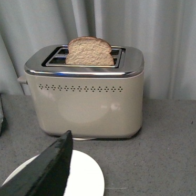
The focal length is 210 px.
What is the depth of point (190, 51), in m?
0.588
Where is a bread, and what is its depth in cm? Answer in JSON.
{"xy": [90, 51], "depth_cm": 43.7}
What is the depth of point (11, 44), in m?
0.619
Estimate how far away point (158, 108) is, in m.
0.600
